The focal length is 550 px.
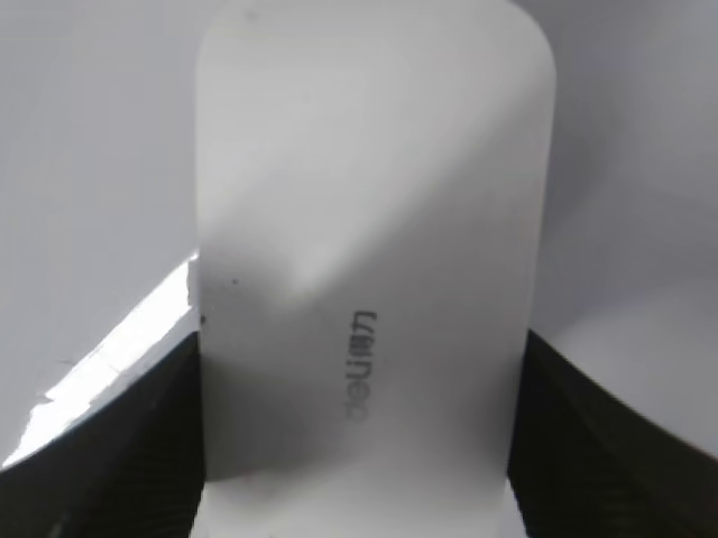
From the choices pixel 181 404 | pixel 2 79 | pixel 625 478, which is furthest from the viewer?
pixel 2 79

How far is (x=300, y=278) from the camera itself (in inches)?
3.80

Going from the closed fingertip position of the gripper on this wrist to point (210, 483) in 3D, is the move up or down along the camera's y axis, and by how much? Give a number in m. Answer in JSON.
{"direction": "down", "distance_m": 0.021}

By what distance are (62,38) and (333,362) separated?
107mm

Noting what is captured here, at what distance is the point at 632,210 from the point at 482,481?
82mm

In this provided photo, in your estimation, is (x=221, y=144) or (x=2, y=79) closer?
(x=221, y=144)

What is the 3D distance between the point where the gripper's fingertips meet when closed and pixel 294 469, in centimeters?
2.5

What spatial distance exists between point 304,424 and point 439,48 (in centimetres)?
7.1

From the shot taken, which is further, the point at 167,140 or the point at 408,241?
the point at 167,140

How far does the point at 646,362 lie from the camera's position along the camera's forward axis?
15.3 cm

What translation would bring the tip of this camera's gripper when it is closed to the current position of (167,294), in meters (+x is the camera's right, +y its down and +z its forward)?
(-0.051, -0.013, 0.028)

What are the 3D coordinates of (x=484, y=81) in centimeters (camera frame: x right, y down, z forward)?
(2.1, -2.8, 9.4)

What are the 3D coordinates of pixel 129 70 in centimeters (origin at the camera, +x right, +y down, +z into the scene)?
(-5.8, -4.5, 13.9)

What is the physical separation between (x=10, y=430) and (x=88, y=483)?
0.12m

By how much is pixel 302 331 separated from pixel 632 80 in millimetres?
106

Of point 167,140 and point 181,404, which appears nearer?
point 181,404

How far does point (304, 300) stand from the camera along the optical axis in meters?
0.10

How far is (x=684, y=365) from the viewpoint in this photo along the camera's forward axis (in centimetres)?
15.4

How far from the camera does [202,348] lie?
10.3cm

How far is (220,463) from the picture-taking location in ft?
0.35

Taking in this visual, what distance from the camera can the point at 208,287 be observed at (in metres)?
0.10

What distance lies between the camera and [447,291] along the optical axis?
3.83 inches

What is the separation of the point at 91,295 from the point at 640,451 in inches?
5.28

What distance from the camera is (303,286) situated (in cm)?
9.7

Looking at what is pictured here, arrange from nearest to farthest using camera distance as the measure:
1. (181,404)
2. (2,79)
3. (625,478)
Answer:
(625,478), (181,404), (2,79)

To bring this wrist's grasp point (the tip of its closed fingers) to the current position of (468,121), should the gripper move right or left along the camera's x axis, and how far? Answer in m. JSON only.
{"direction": "right", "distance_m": 0.019}

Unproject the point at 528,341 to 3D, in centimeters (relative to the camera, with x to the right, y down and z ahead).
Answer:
(3.3, 1.8, 10.9)
